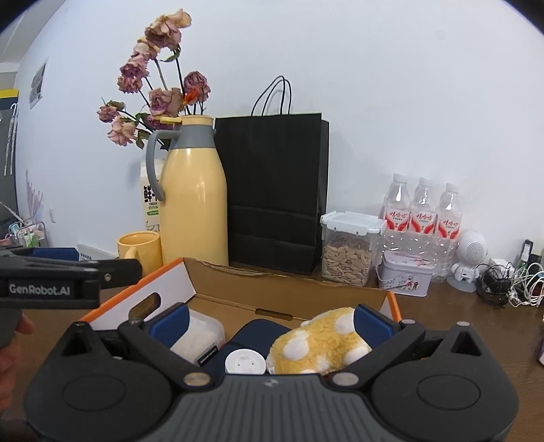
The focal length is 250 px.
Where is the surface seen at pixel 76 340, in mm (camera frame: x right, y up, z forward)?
(-69, -33, 64)

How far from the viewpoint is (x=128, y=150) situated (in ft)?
2.493

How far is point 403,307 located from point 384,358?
39.9 cm

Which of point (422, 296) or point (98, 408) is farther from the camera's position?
point (422, 296)

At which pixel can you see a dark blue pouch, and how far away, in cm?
(263, 331), 29.2 cm

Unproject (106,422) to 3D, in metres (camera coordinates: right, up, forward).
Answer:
(-0.034, -0.037, 0.034)

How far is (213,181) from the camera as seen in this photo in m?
0.437

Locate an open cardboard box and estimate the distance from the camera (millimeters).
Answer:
(217,274), 388 millimeters

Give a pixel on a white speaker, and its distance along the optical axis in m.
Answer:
(470,260), 0.436 m

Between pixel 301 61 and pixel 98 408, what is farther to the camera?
pixel 301 61

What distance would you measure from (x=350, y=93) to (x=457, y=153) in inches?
11.21

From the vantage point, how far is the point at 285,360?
0.202 metres

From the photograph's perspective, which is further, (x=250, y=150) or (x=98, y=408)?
(x=250, y=150)

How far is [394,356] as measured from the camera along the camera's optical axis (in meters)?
0.064

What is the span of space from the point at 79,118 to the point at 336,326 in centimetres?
132.9

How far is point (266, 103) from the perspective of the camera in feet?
1.830

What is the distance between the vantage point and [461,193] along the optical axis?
1.493ft

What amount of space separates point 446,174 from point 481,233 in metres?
0.173

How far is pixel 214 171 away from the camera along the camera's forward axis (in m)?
0.438

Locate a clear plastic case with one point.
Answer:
[200,335]

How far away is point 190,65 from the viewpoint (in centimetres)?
58.8

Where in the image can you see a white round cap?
[244,363]
